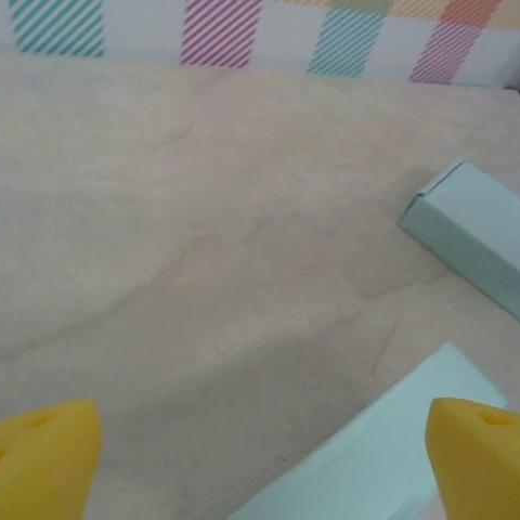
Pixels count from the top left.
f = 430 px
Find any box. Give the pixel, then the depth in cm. <385, 449>, 17.6 centimetres
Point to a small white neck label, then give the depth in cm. not in view
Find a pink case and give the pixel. can't see any pink case
